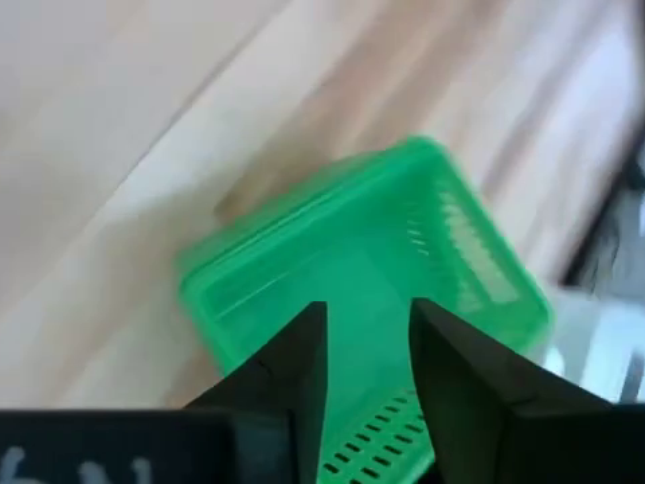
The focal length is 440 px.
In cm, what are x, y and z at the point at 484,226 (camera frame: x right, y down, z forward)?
(8.8, -0.8, 23.6)

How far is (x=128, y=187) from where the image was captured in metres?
0.210

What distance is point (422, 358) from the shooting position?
0.089 m

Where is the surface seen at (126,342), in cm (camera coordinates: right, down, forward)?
(-10.1, 5.2, 22.4)

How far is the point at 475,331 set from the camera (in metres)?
0.085

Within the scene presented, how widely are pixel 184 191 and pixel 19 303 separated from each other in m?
0.090

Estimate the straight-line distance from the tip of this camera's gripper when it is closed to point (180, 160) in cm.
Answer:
15.4

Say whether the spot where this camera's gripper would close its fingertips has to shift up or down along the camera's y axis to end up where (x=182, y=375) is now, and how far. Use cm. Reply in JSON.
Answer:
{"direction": "down", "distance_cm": 5.7}

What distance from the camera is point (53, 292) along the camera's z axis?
0.650 feet

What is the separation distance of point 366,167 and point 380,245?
0.079 meters

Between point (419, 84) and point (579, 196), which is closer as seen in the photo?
point (419, 84)

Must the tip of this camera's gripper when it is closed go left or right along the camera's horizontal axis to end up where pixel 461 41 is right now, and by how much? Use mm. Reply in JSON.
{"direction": "right", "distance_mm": 99}

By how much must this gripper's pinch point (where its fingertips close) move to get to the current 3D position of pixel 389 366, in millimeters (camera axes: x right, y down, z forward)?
(32, 62, 174)

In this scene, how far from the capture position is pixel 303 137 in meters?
0.267

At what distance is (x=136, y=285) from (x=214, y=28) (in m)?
0.136

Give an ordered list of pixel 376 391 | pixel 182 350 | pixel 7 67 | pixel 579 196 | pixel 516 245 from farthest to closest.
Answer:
pixel 579 196 > pixel 516 245 > pixel 376 391 > pixel 182 350 > pixel 7 67

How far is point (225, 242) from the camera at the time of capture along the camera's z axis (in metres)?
0.197

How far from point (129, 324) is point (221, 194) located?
8.3 centimetres

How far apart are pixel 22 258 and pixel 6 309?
2.3 cm

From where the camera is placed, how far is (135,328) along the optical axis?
0.737ft

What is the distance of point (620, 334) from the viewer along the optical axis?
0.399 metres

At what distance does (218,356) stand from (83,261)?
8.2 centimetres

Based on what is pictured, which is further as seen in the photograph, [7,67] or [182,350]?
[182,350]

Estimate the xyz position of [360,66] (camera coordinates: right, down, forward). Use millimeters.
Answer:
(25, -115, 284)

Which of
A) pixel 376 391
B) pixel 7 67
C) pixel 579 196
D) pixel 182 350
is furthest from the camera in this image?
pixel 579 196

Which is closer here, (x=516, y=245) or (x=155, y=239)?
(x=155, y=239)

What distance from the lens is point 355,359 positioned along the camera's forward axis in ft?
0.905
